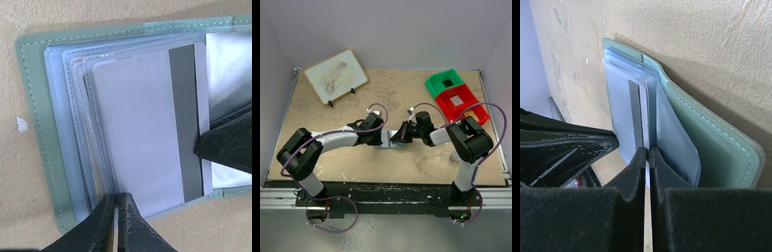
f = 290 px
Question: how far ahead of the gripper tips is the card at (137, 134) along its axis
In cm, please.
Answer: ~2.0 centimetres

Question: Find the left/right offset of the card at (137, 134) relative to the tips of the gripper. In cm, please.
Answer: right: 1.0 centimetres

